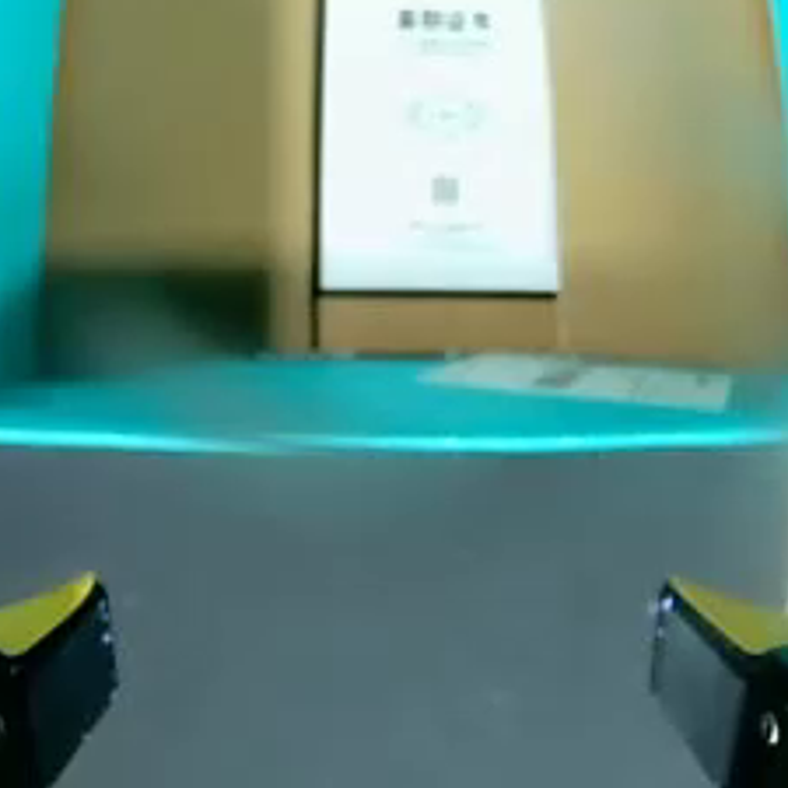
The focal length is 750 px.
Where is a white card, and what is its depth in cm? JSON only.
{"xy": [439, 204], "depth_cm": 34.6}
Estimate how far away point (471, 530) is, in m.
0.349
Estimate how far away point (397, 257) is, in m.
0.346
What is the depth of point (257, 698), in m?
0.349
